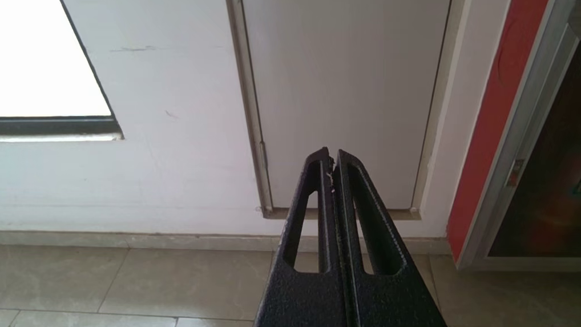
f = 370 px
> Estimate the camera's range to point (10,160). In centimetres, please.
Maybe 130.6 cm.
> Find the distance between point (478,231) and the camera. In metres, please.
I'd say 1.039 m.
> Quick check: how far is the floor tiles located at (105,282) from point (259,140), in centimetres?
approx 83.8 cm
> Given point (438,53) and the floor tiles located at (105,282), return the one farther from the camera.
The floor tiles located at (105,282) is further.
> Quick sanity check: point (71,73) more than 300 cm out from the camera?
no
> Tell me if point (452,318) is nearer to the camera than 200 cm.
yes
